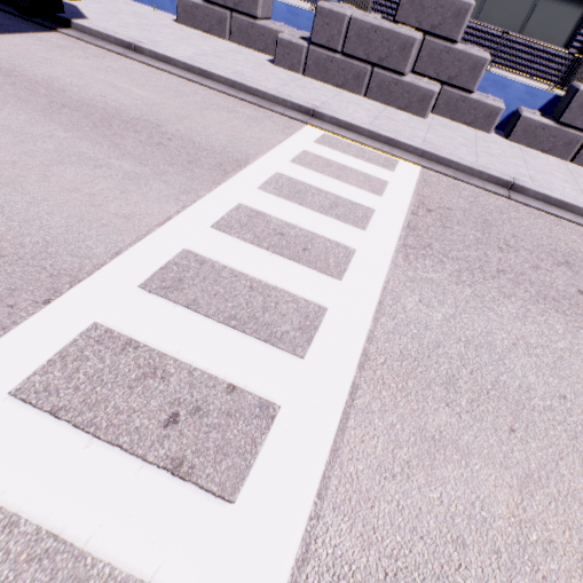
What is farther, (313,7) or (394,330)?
(313,7)

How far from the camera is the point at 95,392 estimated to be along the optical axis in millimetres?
2997

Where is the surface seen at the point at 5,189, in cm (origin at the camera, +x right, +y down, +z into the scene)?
(-343, -123, 467)

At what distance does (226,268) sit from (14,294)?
199 centimetres

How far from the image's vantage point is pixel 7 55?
7931 mm

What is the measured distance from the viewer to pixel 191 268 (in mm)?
4266

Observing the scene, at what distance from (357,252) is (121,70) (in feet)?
24.8

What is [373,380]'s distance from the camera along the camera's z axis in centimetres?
357

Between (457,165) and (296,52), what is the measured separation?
6.11m

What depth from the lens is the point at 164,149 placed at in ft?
20.7

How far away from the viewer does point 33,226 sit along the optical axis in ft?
14.1

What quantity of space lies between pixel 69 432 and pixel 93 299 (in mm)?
1358

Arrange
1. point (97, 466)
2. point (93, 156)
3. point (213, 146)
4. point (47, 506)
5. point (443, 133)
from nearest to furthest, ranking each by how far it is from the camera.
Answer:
point (47, 506), point (97, 466), point (93, 156), point (213, 146), point (443, 133)

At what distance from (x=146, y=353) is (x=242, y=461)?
1290 mm

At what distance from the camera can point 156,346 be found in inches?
134

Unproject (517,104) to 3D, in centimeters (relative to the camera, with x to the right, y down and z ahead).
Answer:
(711, -586, 1107)

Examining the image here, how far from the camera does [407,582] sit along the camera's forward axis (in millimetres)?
2396

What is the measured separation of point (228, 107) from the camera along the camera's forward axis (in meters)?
8.50

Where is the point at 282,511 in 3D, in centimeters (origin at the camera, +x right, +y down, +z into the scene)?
(-6, 155, 259)

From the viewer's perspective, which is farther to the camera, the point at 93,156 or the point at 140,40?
the point at 140,40

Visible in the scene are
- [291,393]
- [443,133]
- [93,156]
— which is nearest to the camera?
[291,393]

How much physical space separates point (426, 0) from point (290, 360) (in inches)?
443
